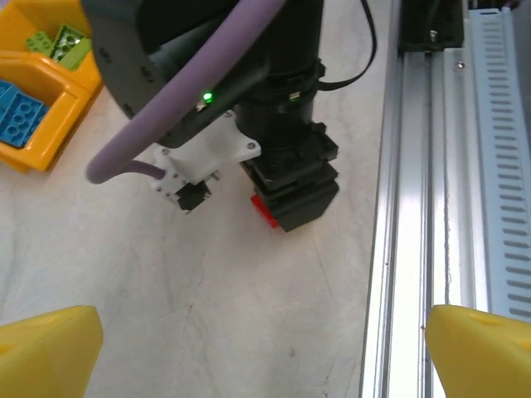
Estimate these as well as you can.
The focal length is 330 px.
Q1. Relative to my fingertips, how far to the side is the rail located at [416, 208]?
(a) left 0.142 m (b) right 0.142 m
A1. (b) right 0.142 m

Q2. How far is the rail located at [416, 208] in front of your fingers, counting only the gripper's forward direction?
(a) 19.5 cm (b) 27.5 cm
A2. (a) 19.5 cm

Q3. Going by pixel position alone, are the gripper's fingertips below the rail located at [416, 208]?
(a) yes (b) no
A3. (a) yes

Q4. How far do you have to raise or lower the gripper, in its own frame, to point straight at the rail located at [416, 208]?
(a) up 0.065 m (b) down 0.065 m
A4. (b) down 0.065 m

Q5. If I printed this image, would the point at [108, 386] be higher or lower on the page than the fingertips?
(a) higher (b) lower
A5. (b) lower

